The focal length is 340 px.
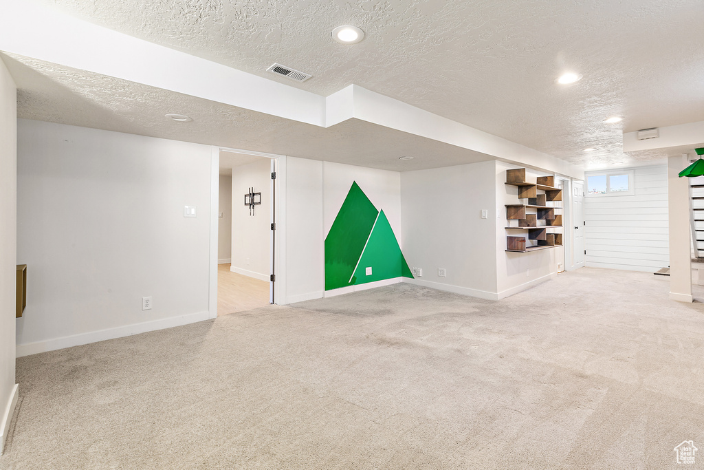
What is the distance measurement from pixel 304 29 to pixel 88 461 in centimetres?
262

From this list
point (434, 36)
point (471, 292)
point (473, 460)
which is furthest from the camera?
point (471, 292)

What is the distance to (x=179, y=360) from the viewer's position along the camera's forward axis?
9.19 feet

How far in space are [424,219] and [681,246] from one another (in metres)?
3.53

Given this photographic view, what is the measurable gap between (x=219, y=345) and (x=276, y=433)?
1.52m

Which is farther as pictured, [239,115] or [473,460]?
[239,115]

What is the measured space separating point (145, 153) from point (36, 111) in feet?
2.97

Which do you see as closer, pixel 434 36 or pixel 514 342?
pixel 434 36

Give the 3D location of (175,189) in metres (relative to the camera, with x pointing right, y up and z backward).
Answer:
(-1.94, 0.50, -3.70)

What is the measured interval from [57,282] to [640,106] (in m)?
5.93

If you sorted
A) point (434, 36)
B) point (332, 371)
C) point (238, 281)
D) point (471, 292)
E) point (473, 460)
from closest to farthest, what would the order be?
point (473, 460) → point (434, 36) → point (332, 371) → point (471, 292) → point (238, 281)

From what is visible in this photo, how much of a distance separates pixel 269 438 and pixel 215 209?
2890 millimetres

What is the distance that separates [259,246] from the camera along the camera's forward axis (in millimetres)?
6516

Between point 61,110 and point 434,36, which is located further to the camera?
point 61,110

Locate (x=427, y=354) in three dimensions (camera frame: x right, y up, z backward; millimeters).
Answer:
(662, -1036, -2928)

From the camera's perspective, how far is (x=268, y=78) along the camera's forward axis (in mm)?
2814

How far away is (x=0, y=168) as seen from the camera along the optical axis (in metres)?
1.79

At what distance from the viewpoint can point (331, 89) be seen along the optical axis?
3.04m

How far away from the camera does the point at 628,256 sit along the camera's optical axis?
7.51 metres

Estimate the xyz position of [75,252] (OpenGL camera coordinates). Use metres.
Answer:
(-2.59, -0.17, -3.14)

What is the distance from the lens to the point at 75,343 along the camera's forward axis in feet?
10.2

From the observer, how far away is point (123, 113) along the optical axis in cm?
283

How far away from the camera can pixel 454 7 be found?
188 cm
